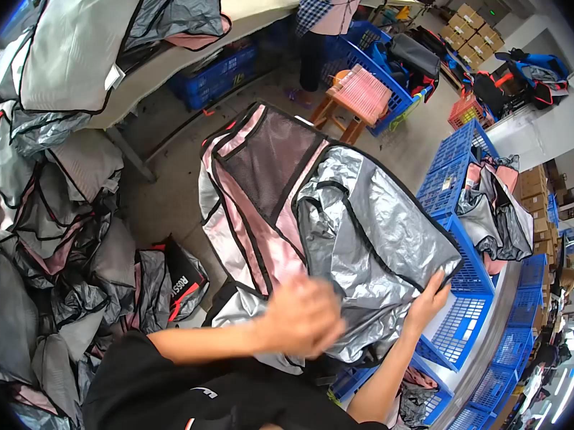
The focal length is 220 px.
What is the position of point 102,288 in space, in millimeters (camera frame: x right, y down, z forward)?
(-744, 299, 616)

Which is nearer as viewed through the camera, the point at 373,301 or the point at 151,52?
the point at 373,301

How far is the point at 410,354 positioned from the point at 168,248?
107.4cm

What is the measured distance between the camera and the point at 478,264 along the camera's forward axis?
90.0 centimetres

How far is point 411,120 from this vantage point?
167.1cm

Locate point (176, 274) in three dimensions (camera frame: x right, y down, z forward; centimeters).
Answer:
(-56.2, 30.4, 98.3)

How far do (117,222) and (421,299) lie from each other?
114.2 centimetres

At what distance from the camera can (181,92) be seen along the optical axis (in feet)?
3.435

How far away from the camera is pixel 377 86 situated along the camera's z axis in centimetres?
82.3

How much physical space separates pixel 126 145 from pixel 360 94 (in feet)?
3.320

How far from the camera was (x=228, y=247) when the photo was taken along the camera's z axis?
20.88 inches

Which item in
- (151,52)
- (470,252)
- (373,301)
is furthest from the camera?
(470,252)

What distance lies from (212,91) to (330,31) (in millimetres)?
799

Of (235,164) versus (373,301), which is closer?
(373,301)

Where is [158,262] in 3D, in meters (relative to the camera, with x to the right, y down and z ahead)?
(-0.635, 0.236, 0.932)

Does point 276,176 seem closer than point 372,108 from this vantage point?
Yes

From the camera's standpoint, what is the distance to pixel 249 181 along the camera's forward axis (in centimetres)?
39.7

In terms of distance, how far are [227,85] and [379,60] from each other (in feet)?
3.607

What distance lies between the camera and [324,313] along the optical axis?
279 millimetres

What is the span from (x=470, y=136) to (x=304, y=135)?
1514 mm

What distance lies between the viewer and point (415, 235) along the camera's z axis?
1.183 feet

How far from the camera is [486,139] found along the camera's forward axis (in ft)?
4.004

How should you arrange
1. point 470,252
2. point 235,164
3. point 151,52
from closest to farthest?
point 235,164, point 151,52, point 470,252
